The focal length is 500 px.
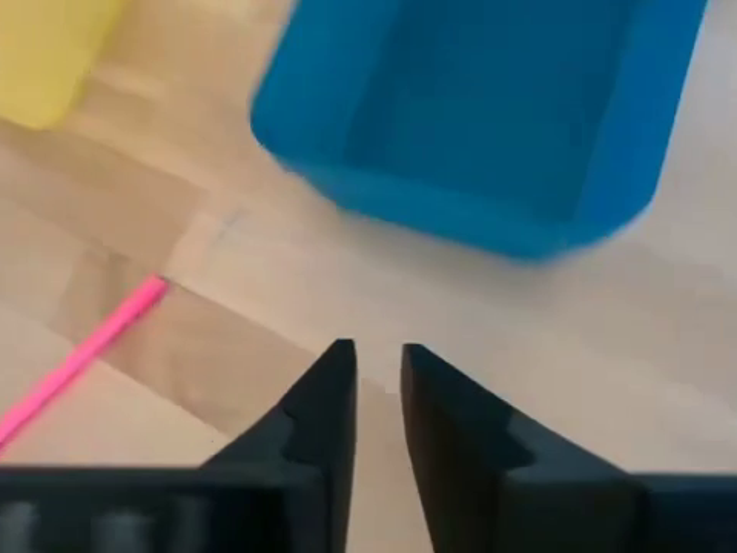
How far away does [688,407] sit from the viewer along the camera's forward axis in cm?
18.0

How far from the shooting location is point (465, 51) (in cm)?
23.1

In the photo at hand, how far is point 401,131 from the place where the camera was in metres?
0.227

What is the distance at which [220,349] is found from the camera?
0.216 m

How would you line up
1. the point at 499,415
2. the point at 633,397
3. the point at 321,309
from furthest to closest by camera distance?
the point at 321,309 > the point at 633,397 > the point at 499,415

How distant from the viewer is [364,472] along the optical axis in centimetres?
19.3

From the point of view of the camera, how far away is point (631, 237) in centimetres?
19.7

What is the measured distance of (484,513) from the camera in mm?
64

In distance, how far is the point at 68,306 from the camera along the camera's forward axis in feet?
0.770

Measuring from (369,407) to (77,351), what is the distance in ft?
0.470

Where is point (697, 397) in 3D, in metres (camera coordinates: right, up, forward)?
(0.115, -0.042, 0.180)

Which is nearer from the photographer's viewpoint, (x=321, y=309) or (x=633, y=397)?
(x=633, y=397)

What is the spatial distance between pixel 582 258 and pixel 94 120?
0.252 m

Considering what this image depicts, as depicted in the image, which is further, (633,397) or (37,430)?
(37,430)

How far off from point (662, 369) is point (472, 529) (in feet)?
0.486

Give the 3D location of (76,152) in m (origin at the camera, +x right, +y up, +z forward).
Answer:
(-0.158, 0.067, 0.257)

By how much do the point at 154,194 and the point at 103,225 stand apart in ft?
0.102
